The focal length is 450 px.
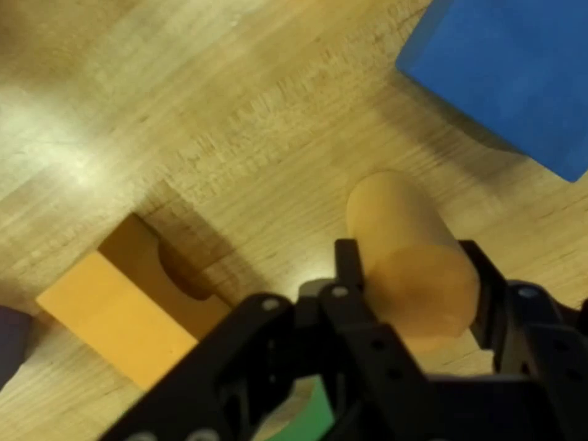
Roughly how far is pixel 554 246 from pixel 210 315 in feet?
0.54

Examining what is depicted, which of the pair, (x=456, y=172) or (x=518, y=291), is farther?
(x=456, y=172)

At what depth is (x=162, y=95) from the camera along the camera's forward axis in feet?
0.63

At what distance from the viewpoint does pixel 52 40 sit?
187mm

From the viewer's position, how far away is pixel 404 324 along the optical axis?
0.14m

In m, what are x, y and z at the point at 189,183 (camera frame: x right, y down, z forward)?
(-0.047, -0.017, 0.208)

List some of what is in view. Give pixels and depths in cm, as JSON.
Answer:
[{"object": "cylinder", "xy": [393, 214], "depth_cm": 15.9}]

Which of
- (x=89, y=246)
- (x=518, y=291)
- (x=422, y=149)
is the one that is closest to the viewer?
(x=518, y=291)

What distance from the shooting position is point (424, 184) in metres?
0.20

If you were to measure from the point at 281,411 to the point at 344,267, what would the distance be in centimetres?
14.6

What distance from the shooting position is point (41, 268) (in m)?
0.23

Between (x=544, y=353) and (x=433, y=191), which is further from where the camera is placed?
(x=433, y=191)

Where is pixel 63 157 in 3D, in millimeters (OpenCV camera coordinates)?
(-101, -28, 207)

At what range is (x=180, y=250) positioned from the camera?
22.2cm

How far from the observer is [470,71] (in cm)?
14.4

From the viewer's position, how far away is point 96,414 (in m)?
0.27

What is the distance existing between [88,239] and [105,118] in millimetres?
60

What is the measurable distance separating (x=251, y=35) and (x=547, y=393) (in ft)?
0.52
